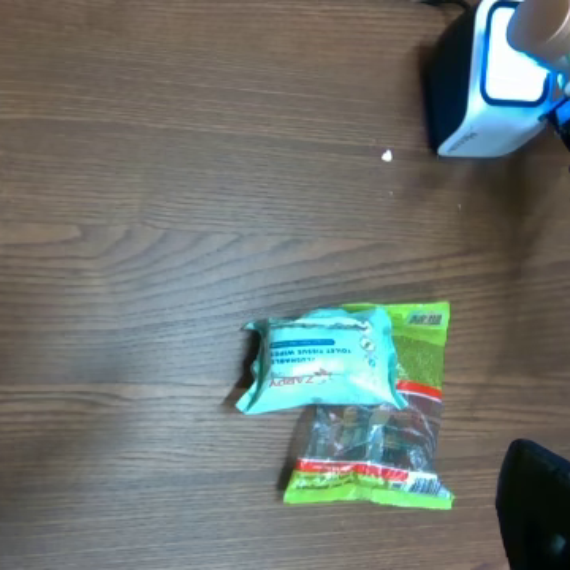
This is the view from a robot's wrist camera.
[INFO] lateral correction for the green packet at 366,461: right
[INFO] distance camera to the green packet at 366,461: 40.6 cm
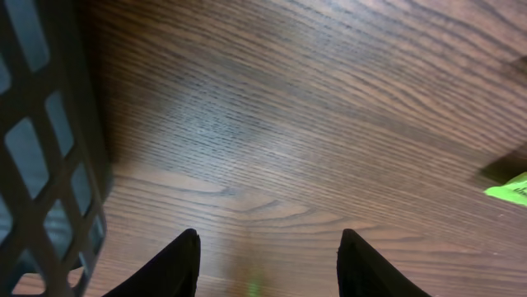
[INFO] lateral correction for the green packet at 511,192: right
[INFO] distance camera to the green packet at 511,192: 18.2 cm
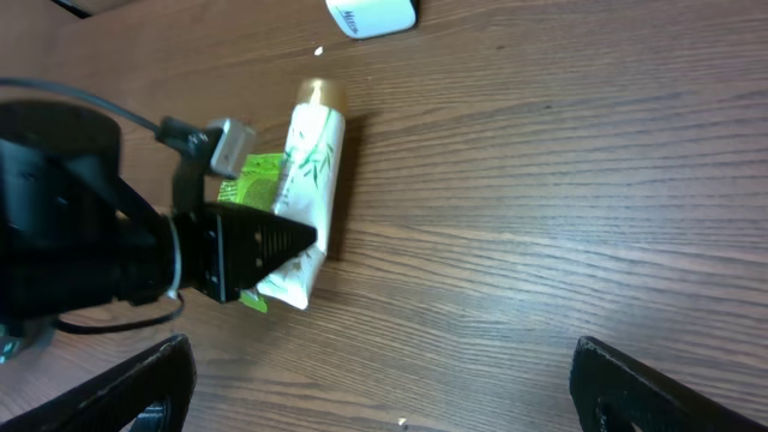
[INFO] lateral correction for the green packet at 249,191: left
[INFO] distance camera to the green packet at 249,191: 42.2 cm
